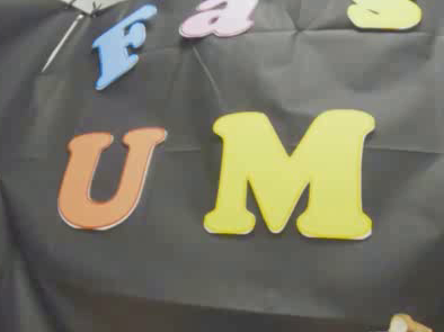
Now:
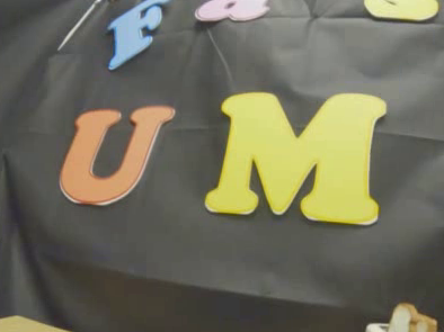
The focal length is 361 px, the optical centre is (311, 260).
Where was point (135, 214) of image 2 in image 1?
[136, 237]
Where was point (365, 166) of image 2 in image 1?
[357, 182]
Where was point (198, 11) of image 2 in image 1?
[182, 27]
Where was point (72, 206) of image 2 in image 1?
[72, 231]
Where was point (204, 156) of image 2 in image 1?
[199, 178]
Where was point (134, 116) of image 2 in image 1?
[127, 138]
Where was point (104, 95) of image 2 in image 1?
[94, 116]
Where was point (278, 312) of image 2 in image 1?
[282, 326]
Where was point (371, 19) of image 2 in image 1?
[355, 30]
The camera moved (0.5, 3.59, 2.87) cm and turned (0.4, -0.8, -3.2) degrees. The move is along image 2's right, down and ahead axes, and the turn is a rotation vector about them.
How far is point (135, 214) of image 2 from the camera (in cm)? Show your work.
In image 1: (136, 237)
Lens distortion: too large to triangulate
Depth ≈ 67.3 cm
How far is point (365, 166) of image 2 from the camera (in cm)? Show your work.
In image 1: (357, 182)
Lens distortion: too large to triangulate
Depth ≈ 61.8 cm
